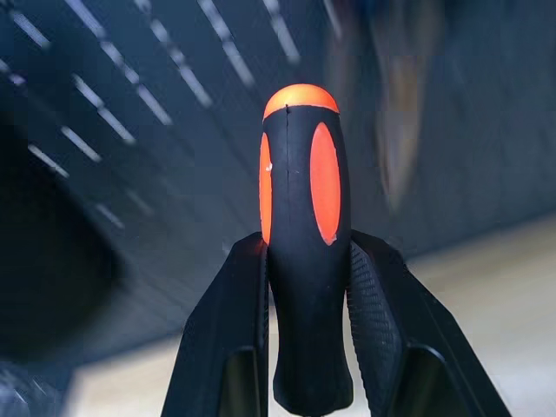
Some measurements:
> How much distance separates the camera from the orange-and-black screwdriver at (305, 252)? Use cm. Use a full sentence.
The distance between the lens and the orange-and-black screwdriver at (305, 252) is 8.1 cm.
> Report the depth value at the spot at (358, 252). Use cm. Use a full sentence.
The distance between the lens and the spot at (358, 252) is 8.2 cm.
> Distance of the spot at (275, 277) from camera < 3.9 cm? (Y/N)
N
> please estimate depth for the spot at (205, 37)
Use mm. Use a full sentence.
Looking through the camera, the spot at (205, 37) is about 149 mm away.
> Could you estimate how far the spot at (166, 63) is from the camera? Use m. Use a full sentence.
From the viewpoint of this photo, the spot at (166, 63) is 0.157 m away.
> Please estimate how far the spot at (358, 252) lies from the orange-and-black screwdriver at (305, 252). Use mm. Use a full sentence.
The distance of the spot at (358, 252) from the orange-and-black screwdriver at (305, 252) is about 13 mm.
